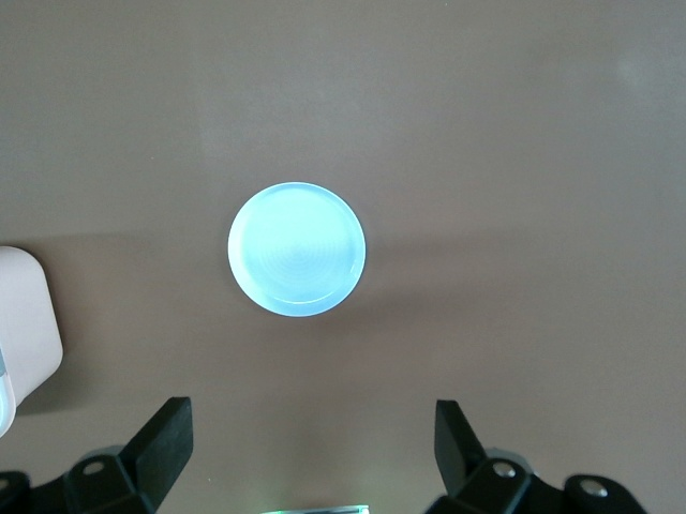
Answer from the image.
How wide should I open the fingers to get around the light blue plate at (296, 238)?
Approximately 18.3 centimetres.
